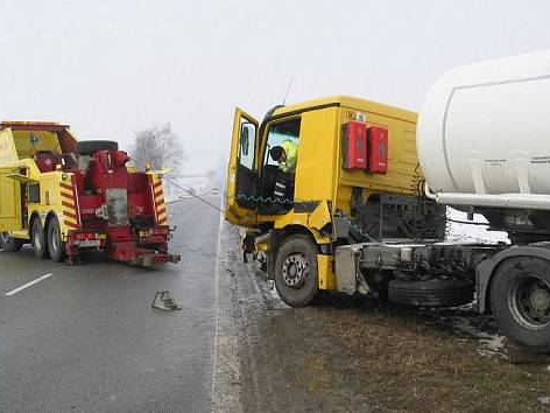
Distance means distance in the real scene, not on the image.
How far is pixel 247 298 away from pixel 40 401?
4297 millimetres

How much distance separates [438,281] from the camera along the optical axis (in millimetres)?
6307

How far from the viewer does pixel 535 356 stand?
524cm

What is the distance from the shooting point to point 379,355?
5.50m

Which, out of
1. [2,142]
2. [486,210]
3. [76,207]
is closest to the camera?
[486,210]

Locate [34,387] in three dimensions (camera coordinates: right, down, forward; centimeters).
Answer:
(-196, 148, 491)

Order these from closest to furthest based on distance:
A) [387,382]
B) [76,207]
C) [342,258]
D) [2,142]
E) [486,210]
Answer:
1. [387,382]
2. [486,210]
3. [342,258]
4. [76,207]
5. [2,142]

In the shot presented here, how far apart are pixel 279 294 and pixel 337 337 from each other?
207cm

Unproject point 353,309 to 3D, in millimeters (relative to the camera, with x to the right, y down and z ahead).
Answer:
(999, 1309, 7617)

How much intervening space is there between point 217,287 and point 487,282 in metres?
5.03

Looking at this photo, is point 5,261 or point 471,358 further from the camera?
point 5,261

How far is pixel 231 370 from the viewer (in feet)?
17.4

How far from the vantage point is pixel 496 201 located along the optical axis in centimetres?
571

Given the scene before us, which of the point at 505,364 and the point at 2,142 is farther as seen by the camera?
the point at 2,142

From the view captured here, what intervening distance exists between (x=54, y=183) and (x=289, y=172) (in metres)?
6.66

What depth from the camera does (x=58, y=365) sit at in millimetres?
5516

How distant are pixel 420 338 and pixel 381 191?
2375 mm

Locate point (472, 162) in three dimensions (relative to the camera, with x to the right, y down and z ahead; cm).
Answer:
(190, -42, 578)

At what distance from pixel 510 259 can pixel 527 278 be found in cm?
21

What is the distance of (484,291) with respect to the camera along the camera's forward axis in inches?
221

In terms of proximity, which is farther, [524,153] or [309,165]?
[309,165]

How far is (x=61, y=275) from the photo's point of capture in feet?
36.2

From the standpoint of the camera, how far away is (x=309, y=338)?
6232 mm
